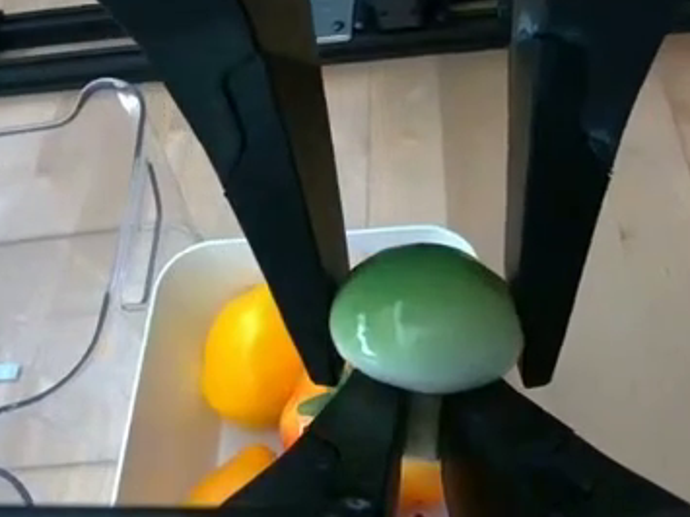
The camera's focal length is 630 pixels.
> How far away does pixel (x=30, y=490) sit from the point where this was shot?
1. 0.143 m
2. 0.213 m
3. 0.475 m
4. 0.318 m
4
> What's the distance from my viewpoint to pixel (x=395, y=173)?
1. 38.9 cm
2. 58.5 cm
1
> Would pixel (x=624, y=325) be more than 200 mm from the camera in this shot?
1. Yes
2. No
1
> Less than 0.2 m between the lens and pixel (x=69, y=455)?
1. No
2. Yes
1
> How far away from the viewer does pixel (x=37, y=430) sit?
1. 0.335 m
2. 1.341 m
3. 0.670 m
1
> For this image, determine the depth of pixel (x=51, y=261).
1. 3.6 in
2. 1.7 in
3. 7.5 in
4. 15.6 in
4
